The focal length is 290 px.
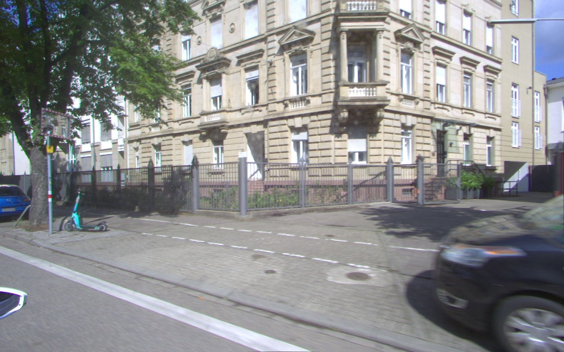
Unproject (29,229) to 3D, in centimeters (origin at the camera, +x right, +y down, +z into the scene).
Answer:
(-777, 142, 885)

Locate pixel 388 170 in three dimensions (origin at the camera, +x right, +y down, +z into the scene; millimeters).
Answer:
(5239, -521, 14230)

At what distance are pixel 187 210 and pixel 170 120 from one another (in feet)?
38.4

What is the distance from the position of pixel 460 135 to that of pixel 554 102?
554 inches

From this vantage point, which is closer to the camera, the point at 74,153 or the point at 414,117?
the point at 414,117

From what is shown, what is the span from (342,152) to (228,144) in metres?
7.72

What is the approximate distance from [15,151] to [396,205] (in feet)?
167

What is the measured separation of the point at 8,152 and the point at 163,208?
4367 cm

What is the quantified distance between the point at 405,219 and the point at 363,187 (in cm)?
551

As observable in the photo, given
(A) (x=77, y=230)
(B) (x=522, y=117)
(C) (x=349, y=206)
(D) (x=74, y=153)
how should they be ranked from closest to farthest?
1. (A) (x=77, y=230)
2. (C) (x=349, y=206)
3. (B) (x=522, y=117)
4. (D) (x=74, y=153)

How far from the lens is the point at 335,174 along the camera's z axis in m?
14.4

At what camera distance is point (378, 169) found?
14383mm

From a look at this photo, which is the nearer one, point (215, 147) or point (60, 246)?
point (60, 246)

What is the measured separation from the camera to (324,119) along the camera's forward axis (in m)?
14.8

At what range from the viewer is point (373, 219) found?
933cm

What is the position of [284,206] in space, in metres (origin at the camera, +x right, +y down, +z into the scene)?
(0.11, 1.13, 13.46)

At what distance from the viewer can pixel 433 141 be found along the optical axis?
55.4 ft

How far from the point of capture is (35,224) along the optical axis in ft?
30.5

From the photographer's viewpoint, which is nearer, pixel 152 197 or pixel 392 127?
pixel 152 197

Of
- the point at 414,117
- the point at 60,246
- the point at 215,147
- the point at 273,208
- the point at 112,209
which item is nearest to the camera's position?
the point at 60,246

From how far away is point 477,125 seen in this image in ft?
62.9

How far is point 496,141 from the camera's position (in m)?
20.6

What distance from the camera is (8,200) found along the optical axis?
11.5 m
